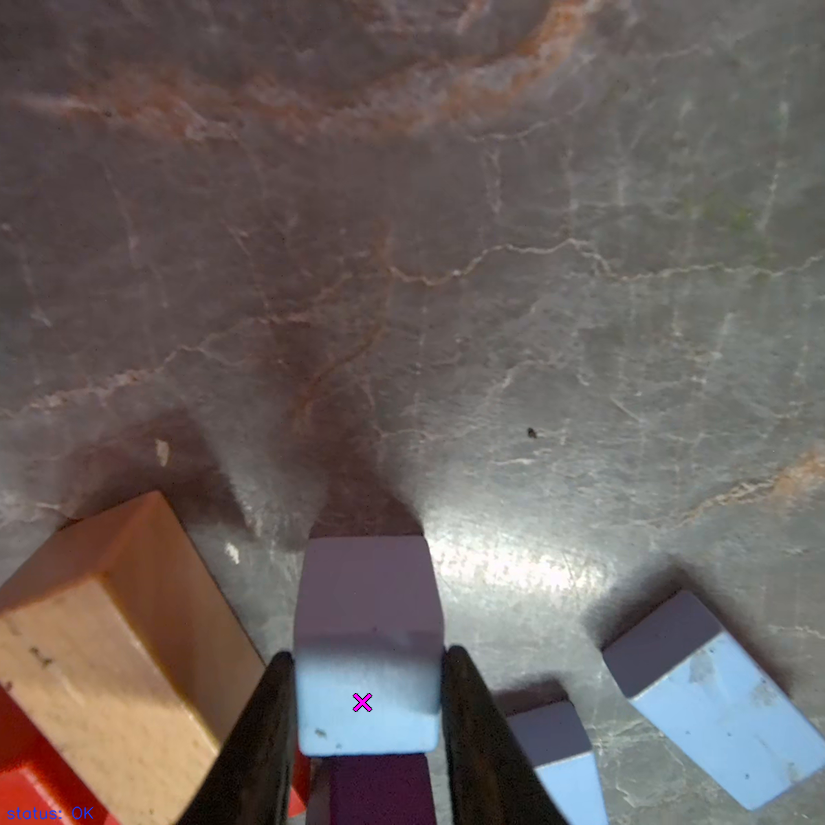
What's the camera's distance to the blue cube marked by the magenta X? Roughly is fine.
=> About 9 cm
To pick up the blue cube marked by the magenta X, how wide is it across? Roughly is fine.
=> About 3 cm
